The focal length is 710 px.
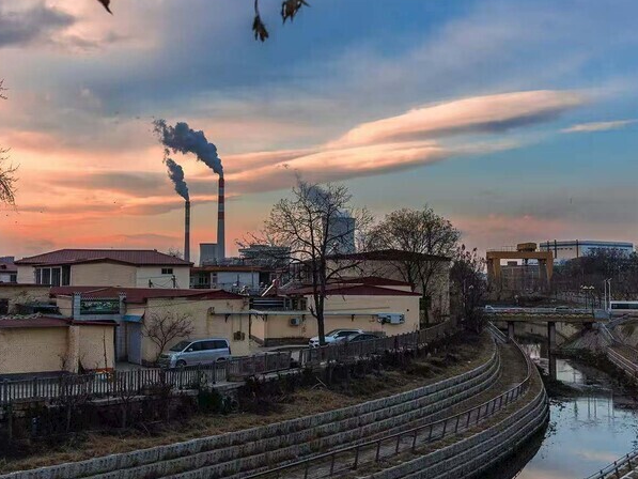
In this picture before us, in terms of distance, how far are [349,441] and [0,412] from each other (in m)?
11.8

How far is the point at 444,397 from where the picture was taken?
33.4 metres

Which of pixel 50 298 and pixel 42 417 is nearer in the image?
pixel 42 417

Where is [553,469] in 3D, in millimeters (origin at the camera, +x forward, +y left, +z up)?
(29901, -9474, -9376)

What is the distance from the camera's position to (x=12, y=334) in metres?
26.7

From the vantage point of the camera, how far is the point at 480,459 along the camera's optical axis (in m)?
27.6

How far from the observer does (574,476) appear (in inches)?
1144

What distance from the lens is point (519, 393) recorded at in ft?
126

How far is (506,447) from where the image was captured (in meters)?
30.2

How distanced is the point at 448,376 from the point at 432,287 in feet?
101

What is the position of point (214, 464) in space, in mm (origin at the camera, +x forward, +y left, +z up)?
(20122, 3002, -6409)

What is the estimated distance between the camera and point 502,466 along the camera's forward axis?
29.3m

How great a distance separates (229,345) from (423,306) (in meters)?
30.7

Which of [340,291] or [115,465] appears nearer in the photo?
[115,465]

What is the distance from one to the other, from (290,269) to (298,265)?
1.27 metres

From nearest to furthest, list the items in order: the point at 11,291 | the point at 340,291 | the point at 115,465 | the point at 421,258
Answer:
the point at 115,465 → the point at 11,291 → the point at 340,291 → the point at 421,258

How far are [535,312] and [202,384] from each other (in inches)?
2340

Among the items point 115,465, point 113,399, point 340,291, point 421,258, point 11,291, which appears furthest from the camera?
point 421,258

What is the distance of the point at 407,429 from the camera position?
28.2 metres

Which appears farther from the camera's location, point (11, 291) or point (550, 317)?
point (550, 317)

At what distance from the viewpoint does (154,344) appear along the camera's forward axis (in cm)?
3411

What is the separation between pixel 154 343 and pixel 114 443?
15162 mm

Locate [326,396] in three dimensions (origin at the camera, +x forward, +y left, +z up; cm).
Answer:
(2765, -25, -607)
